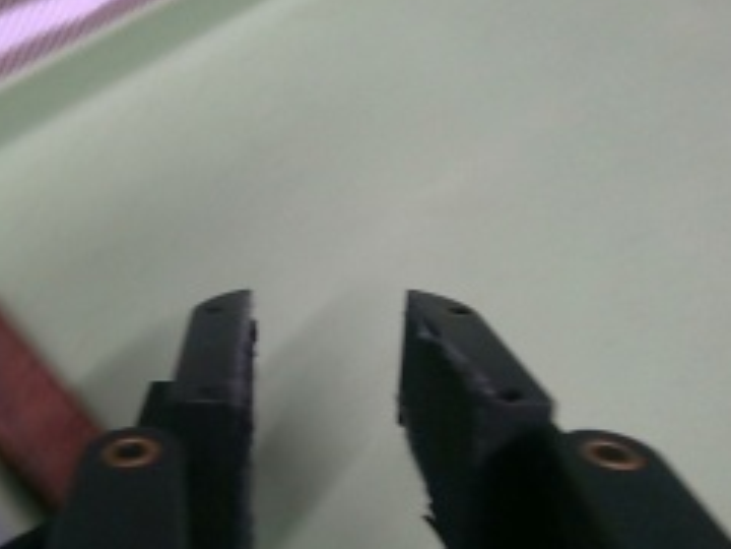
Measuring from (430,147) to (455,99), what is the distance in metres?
0.02

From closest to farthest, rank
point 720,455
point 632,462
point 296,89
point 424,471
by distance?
point 632,462 < point 424,471 < point 720,455 < point 296,89

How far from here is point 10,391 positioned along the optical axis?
103 millimetres

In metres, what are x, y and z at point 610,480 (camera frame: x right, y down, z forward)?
(0.024, 0.020, 0.067)

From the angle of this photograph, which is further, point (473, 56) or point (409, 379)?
point (473, 56)

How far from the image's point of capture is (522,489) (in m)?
0.08

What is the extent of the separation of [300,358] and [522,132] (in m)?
0.09

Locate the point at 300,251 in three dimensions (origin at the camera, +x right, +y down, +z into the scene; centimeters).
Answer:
(-1.5, -0.5, 14.6)

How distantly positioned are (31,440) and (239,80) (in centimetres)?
10.3

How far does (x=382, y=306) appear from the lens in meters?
0.14

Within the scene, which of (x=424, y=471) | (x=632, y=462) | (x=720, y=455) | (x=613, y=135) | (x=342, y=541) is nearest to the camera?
(x=632, y=462)

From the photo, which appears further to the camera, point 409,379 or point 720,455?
point 720,455

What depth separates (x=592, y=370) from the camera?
151 millimetres

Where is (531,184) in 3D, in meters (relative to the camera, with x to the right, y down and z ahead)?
(0.041, -0.022, 0.174)

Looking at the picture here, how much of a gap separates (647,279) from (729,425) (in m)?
0.04

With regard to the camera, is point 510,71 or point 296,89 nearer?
point 296,89

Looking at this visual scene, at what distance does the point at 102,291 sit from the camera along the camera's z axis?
0.422ft

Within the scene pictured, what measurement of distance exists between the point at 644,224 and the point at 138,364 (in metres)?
0.13

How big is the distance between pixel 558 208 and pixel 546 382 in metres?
0.05

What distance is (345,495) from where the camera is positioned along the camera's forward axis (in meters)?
0.12

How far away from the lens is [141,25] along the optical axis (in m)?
0.15

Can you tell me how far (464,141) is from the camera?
0.17 meters

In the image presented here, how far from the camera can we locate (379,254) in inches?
5.95
